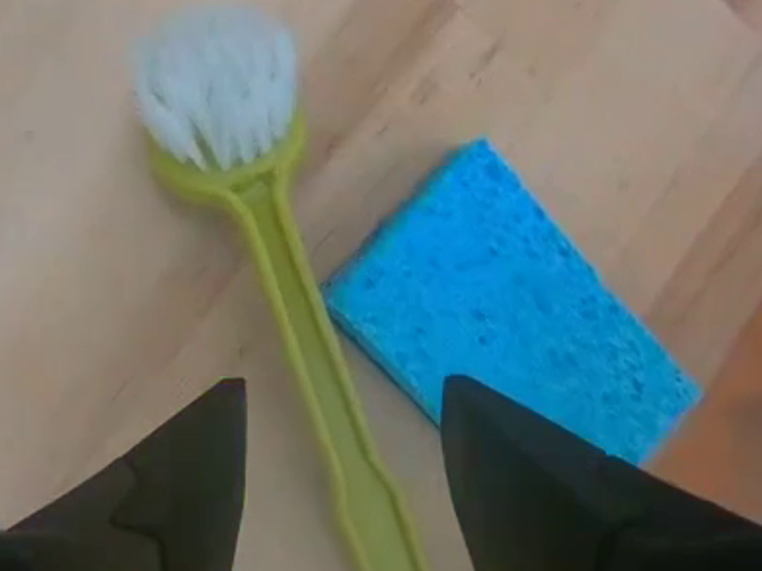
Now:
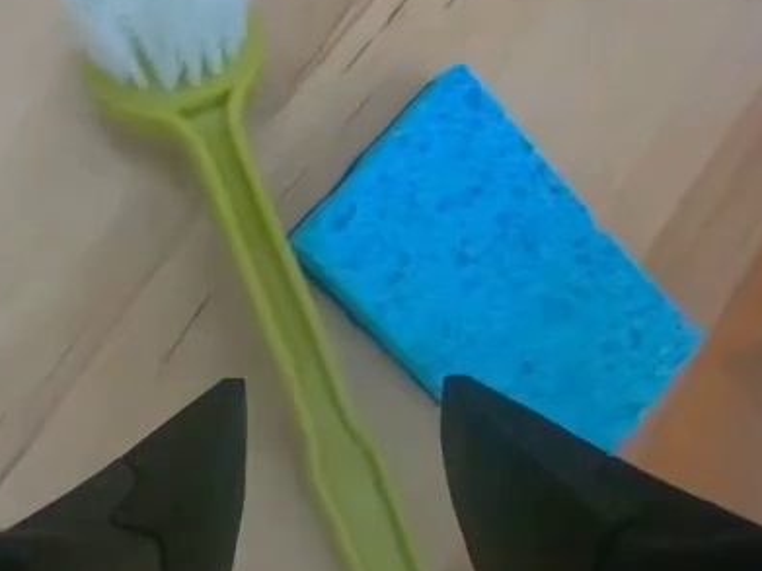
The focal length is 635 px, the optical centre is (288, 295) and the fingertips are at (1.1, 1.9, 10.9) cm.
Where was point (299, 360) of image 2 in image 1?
[328, 406]
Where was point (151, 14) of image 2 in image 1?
[210, 105]
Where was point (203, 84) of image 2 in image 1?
[254, 163]
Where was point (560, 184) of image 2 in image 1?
[569, 246]
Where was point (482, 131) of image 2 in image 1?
[500, 199]
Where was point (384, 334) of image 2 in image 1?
[406, 381]
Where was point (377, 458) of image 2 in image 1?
[397, 496]
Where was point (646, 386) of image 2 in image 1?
[647, 434]
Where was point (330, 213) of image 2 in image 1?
[360, 273]
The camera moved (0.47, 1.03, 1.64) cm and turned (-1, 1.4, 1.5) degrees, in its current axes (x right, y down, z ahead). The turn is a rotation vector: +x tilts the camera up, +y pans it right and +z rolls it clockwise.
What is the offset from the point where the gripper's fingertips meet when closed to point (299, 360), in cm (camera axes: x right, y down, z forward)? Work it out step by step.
Match in image 1: (328, 406)
Lens distortion: small
Without the rotation = (328, 406) rotated by (1, -1.4, -1.5) degrees = (315, 394)
Shift in y = 394 - 360 = 34 px
Pixels from centre = 394 - 295 = 99 px
Depth = (focal length · move down - pixels from centre · move ahead) / shift = (635 · 1.03 - 99 · 1.64) / 34 = (654.05 - 162.36) / 34 = 491.69 / 34 = 14.5 cm
Right of the camera = (x - centre x) · depth / focal length = (299 - 288) · 14.5 / 635 = 0.3 cm
Down from the camera = (y - centre y) · depth / focal length = (360 - 295) · 14.5 / 635 = 1.5 cm
Offset = (right, down, depth) - fingertips = (0.3, 1.5, 14.5) - (1.1, 1.9, 10.9) = (-0.8, -0.4, 3.6) cm
Between the fingers? no
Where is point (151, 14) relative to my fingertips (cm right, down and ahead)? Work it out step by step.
Match in image 1: (210, 105)
Lens distortion: small
Without the rotation = (210, 105) rotated by (1, -1.4, -1.5) degrees = (189, 95)
Shift in y = 95 - 14 = 81 px
Pixels from centre = 95 - 295 = -200 px
Depth = (focal length · move down - pixels from centre · move ahead) / shift = (635 · 1.03 - (-200) · 1.64) / 81 = (654.05 - (-328)) / 81 = 982.05 / 81 = 12.1 cm
Right of the camera = (x - centre x) · depth / focal length = (151 - 288) · 12.1 / 635 = -2.6 cm
Down from the camera = (y - centre y) · depth / focal length = (14 - 295) · 12.1 / 635 = -5.4 cm
Offset = (right, down, depth) - fingertips = (-2.6, -5.4, 12.1) - (1.1, 1.9, 10.9) = (-3.7, -7.3, 1.2) cm
Between the fingers? no
